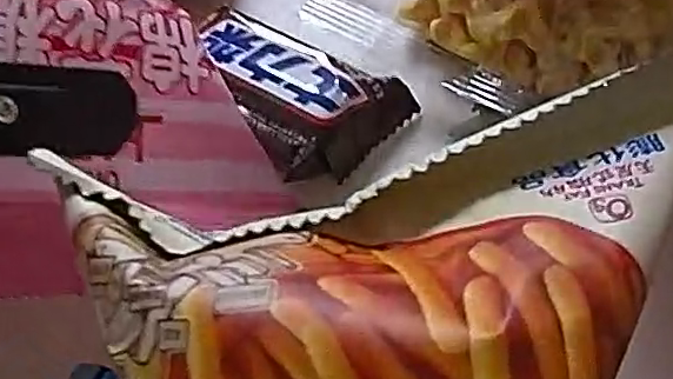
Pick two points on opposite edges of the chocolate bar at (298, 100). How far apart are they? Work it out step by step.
Real size ≈ 3.2 cm
Edge pixels: (272, 164), (319, 50)
Apparent size = √((319 - 272)² + (164 - 50)²) = 123 px
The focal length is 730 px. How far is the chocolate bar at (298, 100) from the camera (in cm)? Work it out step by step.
Distance = focal length × real size / apparent size = 730 × 3.2 / 123 = 19.0 cm
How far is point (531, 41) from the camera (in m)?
0.177
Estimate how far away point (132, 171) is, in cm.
14.2
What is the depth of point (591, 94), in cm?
10.8
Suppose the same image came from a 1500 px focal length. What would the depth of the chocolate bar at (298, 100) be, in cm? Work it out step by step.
Distance = focal length × real size / apparent size = 1500 × 3.2 / 123 = 39.0 cm
